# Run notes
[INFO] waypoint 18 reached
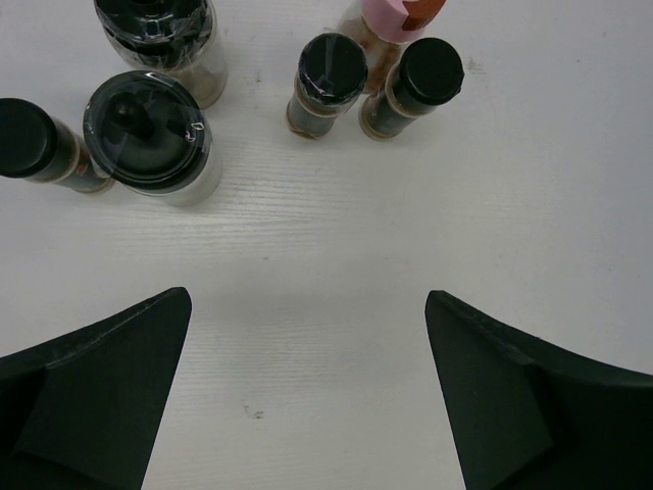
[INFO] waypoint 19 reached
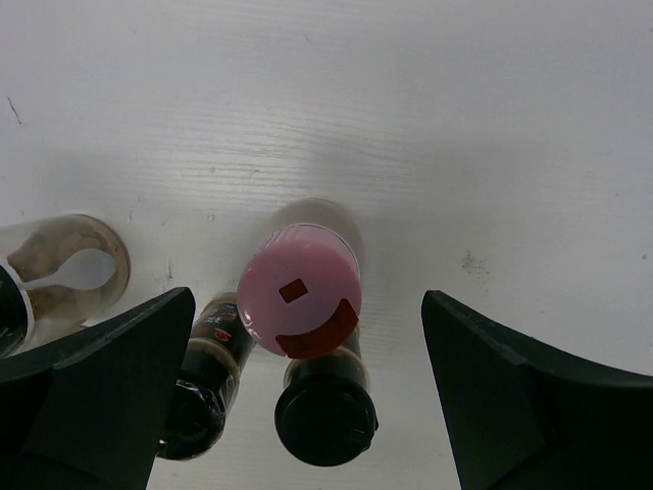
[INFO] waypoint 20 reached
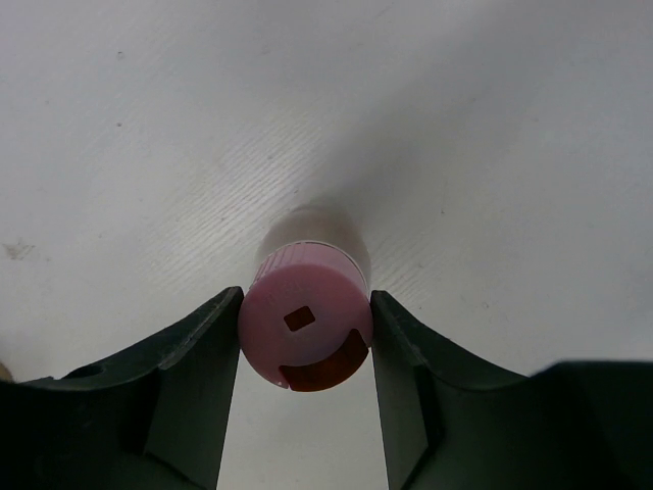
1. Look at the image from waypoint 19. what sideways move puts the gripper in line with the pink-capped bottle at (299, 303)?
I'd say 3 millimetres left.
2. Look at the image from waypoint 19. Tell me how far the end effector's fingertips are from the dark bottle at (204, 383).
55 millimetres.
